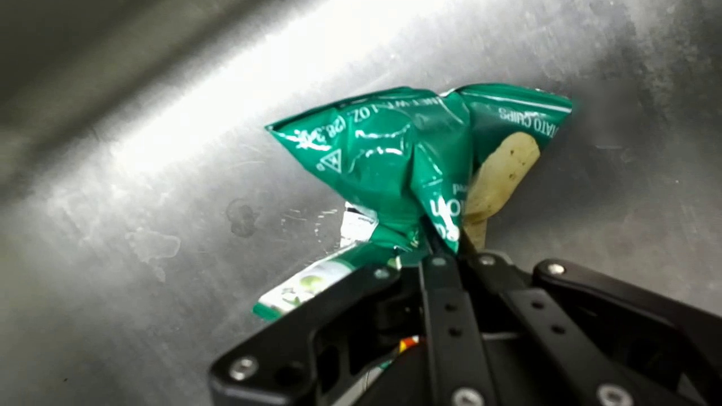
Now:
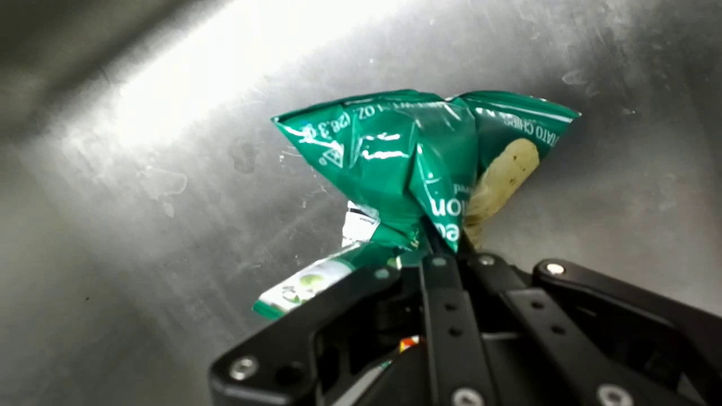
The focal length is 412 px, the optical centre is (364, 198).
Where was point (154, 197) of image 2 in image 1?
[145, 260]
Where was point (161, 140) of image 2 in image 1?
[152, 201]
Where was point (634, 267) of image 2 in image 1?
hidden
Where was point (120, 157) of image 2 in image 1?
[109, 217]
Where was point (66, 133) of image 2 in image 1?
[52, 193]
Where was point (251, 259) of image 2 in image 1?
[249, 328]
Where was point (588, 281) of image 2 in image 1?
on the gripper
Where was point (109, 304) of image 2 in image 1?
[91, 382]
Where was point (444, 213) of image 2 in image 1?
moved
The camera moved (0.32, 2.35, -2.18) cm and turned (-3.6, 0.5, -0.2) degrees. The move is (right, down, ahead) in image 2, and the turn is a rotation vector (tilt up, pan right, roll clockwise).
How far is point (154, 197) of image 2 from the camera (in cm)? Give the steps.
Match in image 1: (145, 260)
Lens distortion: small
Corrected for the turn = (145, 260) rotated by (3.6, -0.5, 0.2) degrees = (142, 233)
Parallax in y = 233 - 197 = 36 px
Pixels from centre = 233 - 198 = 35 px
Depth = (focal length * move down - pixels from centre * move ahead) / parallax = (412 * 2.35 - 35 * (-2.18)) / 36 = (968.2 - (-76.3)) / 36 = 1044.5 / 36 = 29.0 cm
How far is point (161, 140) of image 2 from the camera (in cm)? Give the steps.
Match in image 1: (152, 201)
Lens distortion: small
Corrected for the turn = (152, 201) rotated by (3.6, -0.5, 0.2) degrees = (147, 174)
Parallax in y = 174 - 140 = 34 px
Pixels from centre = 174 - 198 = -24 px
Depth = (focal length * move down - pixels from centre * move ahead) / parallax = (412 * 2.35 - (-24) * (-2.18)) / 34 = (968.2 - 52.32) / 34 = 915.88 / 34 = 26.9 cm
